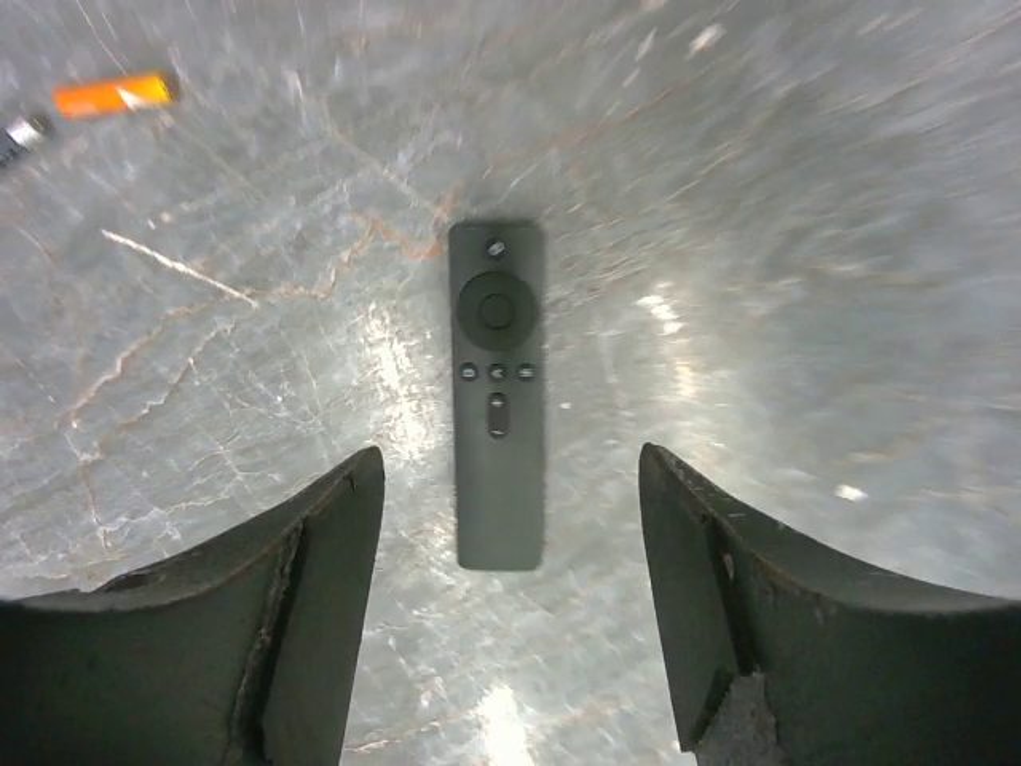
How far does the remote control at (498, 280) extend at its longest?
152 millimetres.
